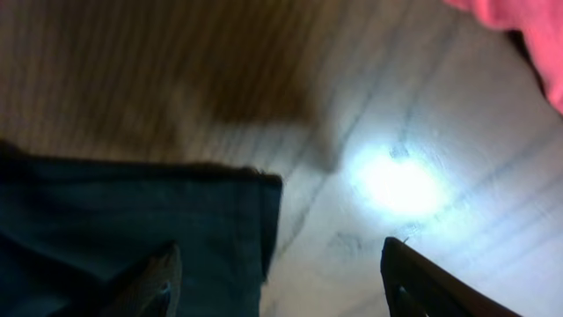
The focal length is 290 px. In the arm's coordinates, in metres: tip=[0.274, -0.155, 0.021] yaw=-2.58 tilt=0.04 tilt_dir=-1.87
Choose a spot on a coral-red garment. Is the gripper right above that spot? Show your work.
Coral-red garment: at (532, 17)
Where the gripper would land: (276, 207)
Offset right in the image ≈ 0.080 m
Offset up in the image ≈ 0.075 m
Image right, in the arm's axes = (cos(yaw), sin(yaw)) = (cos(-2.58), sin(-2.58)) = (-0.846, -0.533)
Image up, in the arm's axes = (-sin(yaw), cos(yaw)) = (0.533, -0.846)
Move = offset right × image right + offset up × image up = 0.080 × (-0.846, -0.533) + 0.075 × (0.533, -0.846) = (-0.028, -0.106) m
New position = tip + move = (0.274, -0.155) + (-0.028, -0.106) = (0.246, -0.261) m
Length of the move = √((-0.028)² + (-0.106)²) = 0.110 m
Lined up (within 0.02 m)? 0.110 ≥ 0.02, so no
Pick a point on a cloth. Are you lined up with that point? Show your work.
Cloth: at (91, 212)
Where the gripper would land: (276, 207)
Offset right in the image ≈ -0.080 m
Offset up in the image ≈ -0.001 m
Image right, in the arm's axes = (cos(yaw), sin(yaw)) = (cos(-2.58), sin(-2.58)) = (-0.846, -0.533)
Image up, in the arm's axes = (-sin(yaw), cos(yaw)) = (0.533, -0.846)
Move = offset right × image right + offset up × image up = -0.080 × (-0.846, -0.533) + (-0.001) × (0.533, -0.846) = (0.067, 0.043) m
New position = tip + move = (0.274, -0.155) + (0.067, 0.043) = (0.341, -0.112) m
Length of the move = √(0.067² + 0.043²) = 0.080 m
Lined up (within 0.02 m)? 0.080 ≥ 0.02, so no
